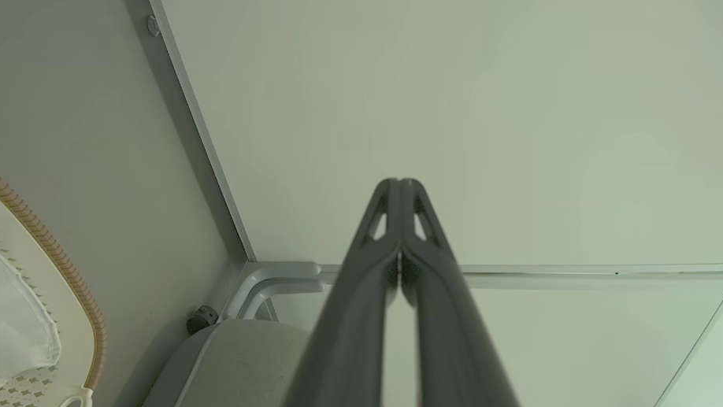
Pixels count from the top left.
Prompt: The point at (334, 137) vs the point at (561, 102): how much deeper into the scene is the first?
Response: 13.0 cm

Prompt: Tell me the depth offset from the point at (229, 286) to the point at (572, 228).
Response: -26.4 cm

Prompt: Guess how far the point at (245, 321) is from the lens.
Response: 78.8 cm

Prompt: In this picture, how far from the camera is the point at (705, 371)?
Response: 97.2 cm

